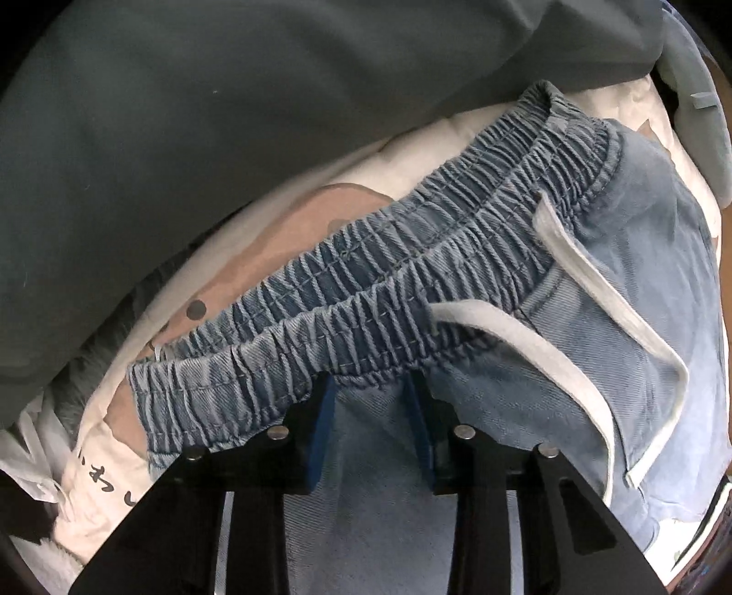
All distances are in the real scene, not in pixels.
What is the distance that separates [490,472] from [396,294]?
0.071 m

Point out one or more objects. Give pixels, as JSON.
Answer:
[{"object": "dark grey garment", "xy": [228, 114]}]

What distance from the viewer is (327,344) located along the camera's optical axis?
107mm

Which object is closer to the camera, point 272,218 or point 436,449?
point 436,449

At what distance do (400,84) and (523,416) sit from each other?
158mm

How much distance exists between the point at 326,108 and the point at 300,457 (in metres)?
0.127

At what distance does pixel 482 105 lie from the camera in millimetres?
135

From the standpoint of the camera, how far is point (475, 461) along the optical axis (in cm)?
6.3

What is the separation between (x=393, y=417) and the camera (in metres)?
0.106

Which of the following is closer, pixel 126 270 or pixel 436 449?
pixel 436 449

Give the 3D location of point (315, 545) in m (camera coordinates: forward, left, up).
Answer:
(0.089, 0.022, -0.105)

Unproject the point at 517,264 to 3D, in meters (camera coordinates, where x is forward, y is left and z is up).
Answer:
(0.111, -0.067, 0.018)

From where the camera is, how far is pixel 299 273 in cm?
11.5

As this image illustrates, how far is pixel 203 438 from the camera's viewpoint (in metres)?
0.100

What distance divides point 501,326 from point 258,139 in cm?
12.0

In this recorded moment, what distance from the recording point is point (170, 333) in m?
0.115

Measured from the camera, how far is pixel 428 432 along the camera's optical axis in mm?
78
